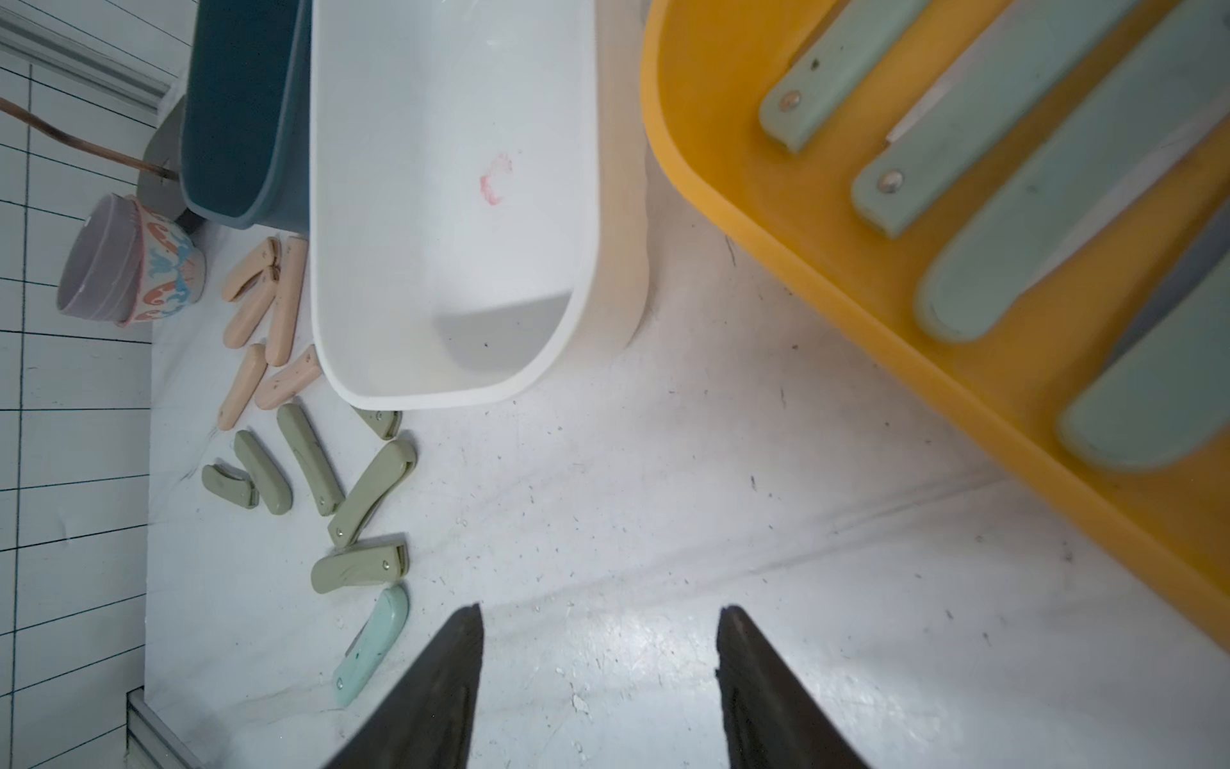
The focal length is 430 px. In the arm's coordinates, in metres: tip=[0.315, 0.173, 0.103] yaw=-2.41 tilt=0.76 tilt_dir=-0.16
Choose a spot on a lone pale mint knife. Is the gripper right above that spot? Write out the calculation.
Lone pale mint knife: pixel (372, 643)
Going straight down, the gripper lands at: (713, 544)
Error right in the image ≈ -0.212 m
Error up in the image ≈ -0.082 m
Image right, in the arm's axes = (cos(yaw), sin(yaw)) = (cos(-2.41), sin(-2.41)) = (-0.744, -0.668)
Image up, in the arm's axes = (-sin(yaw), cos(yaw)) = (0.668, -0.744)
Move = error right × image right + error up × image up = -0.212 × (-0.744, -0.668) + (-0.082) × (0.668, -0.744) = (0.103, 0.203) m
New position = tip + move = (0.315, 0.173) + (0.103, 0.203) = (0.418, 0.376) m
Distance to move = √(0.103² + 0.203²) = 0.228 m
Lined up (within 0.02 m)? 0.228 ≥ 0.02, so no
